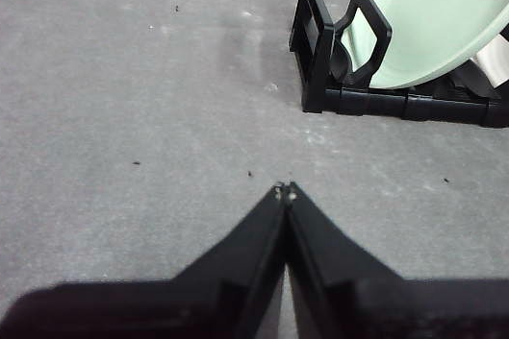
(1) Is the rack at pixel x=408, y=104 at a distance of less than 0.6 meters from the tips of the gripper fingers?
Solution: Yes
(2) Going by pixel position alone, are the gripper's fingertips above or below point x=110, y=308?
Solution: Above
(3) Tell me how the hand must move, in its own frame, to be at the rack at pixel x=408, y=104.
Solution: 0.107 meters right / 0.057 meters down / 0.240 meters forward
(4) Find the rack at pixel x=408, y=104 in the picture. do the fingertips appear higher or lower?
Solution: Lower
